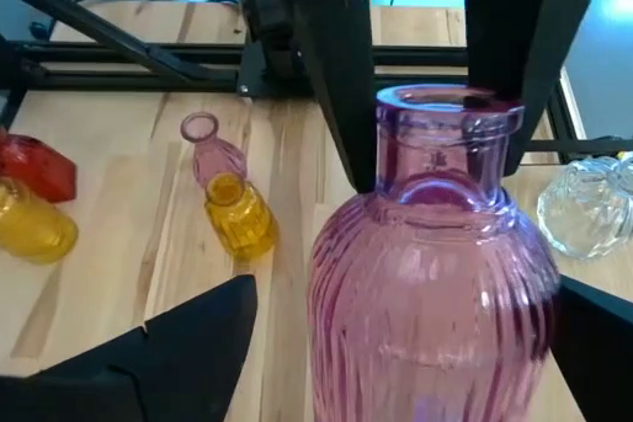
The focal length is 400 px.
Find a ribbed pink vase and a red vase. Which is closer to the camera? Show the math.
Ribbed pink vase: at (435, 281), depth ~ 7.5 cm
Red vase: at (25, 160), depth ~ 42.0 cm
Depths: 7.5 < 42.0
Closer: ribbed pink vase
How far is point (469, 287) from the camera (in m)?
0.075
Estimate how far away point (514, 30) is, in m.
0.081
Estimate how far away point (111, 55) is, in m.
0.558
